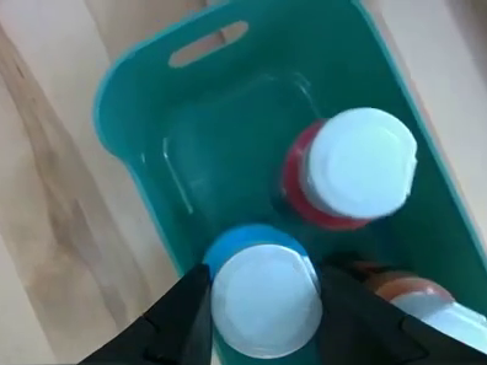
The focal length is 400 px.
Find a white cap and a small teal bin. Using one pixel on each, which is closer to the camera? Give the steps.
White cap: pixel (265, 286), depth ≈ 9.5 cm
Small teal bin: pixel (199, 122), depth ≈ 19.7 cm
Depths: 9.5 < 19.7
Answer: white cap
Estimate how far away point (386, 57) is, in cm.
13.8
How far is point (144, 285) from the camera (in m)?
0.20
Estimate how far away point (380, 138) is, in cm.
9.6
